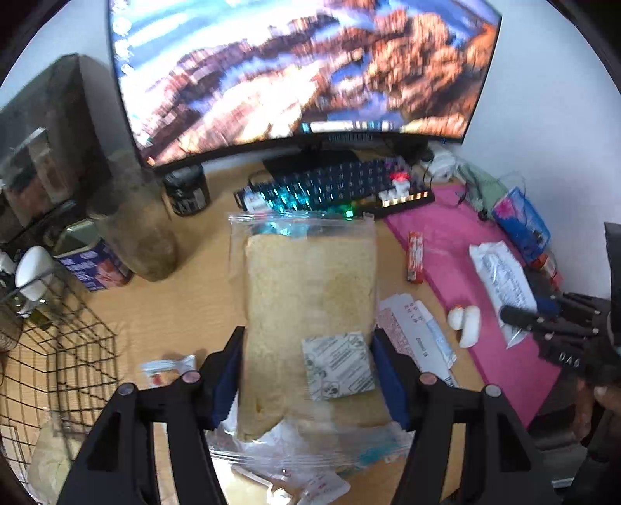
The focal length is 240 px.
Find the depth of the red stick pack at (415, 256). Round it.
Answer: 0.29 meters
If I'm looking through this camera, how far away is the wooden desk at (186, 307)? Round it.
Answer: 0.24 meters
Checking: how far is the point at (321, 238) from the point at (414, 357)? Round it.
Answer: 0.16 meters
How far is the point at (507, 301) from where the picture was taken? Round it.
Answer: 0.17 meters
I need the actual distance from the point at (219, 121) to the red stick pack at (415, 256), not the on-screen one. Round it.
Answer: 0.29 meters
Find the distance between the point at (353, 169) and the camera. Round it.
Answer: 0.36 meters
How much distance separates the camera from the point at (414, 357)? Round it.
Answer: 0.20 meters
